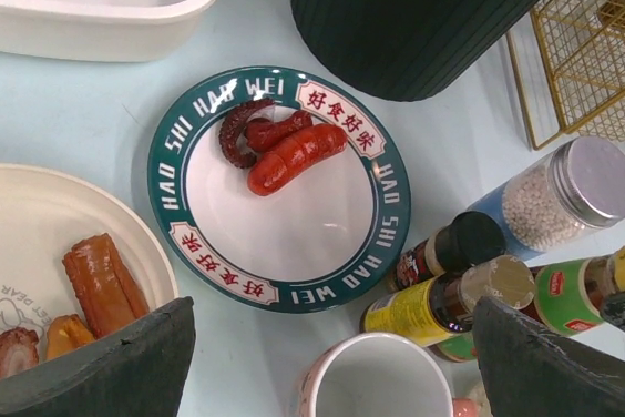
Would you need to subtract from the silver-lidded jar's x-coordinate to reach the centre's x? yes
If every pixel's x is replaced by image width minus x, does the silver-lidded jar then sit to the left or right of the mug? left
